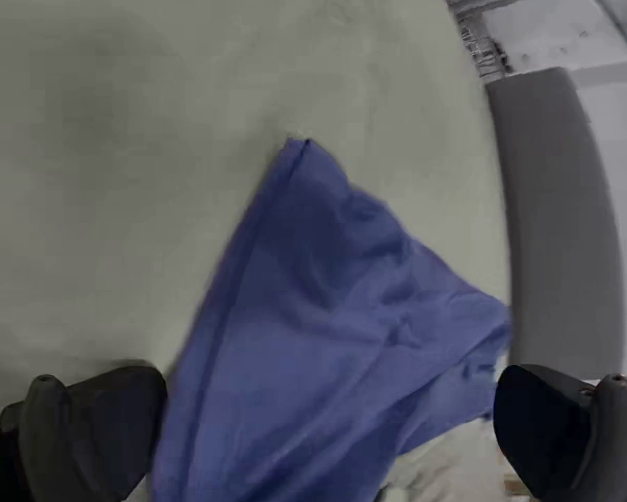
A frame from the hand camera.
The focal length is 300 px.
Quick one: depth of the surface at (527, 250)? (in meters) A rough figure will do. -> About 0.96 m.
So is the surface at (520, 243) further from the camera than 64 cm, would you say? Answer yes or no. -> Yes.
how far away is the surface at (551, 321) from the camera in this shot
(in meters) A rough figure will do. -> About 0.83 m.
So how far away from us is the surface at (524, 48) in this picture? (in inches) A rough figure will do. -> About 196 in.
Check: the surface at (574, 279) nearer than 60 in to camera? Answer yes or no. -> Yes.
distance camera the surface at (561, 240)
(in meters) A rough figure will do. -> About 0.88 m.
